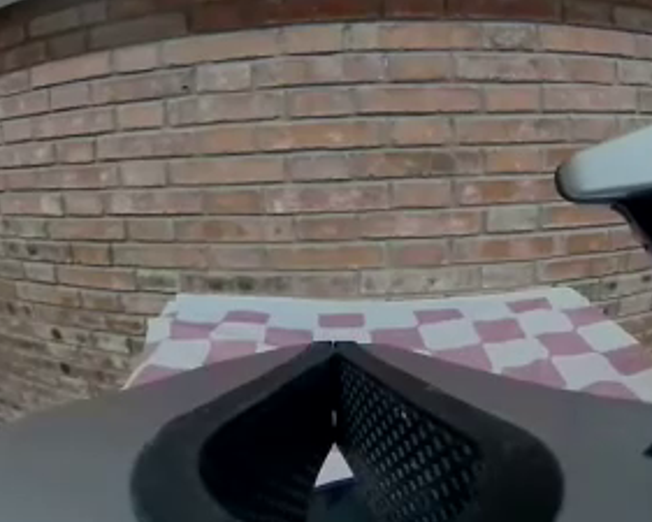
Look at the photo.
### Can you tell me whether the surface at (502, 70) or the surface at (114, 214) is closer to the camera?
the surface at (502, 70)

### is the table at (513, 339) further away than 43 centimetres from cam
yes

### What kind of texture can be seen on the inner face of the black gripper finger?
It has a grid of small, raised or perforated diamond-like shapes.

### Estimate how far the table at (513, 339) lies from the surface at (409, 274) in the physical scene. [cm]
23.2 centimetres

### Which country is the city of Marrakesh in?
Morocco

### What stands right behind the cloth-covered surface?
a brick wall

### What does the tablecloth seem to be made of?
fabric

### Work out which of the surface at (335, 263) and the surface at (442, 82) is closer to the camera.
the surface at (442, 82)

